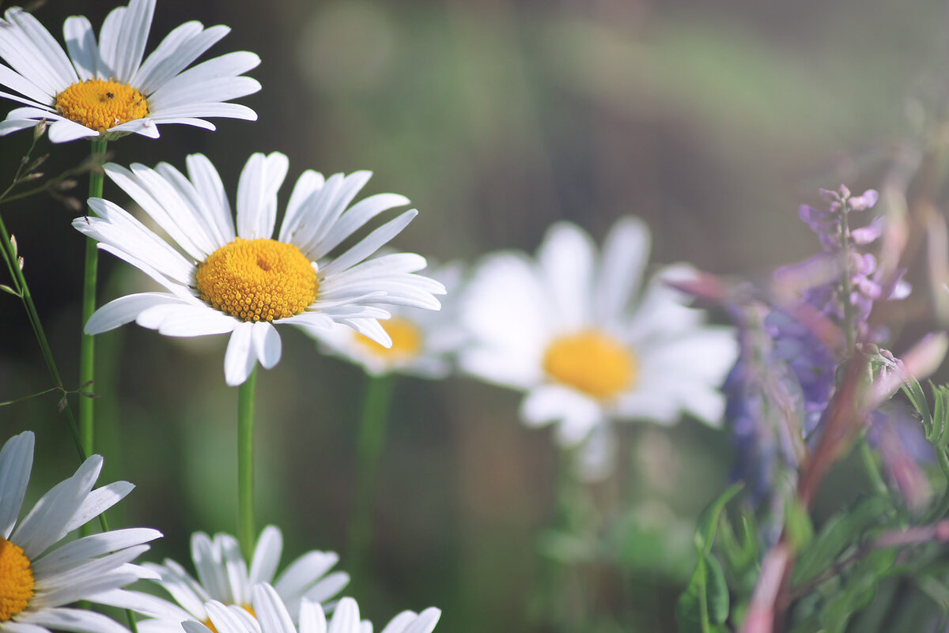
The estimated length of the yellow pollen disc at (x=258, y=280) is 1.6 cm.
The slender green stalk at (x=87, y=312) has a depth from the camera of 17.2 cm.
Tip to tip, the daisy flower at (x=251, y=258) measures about 5.0 cm.
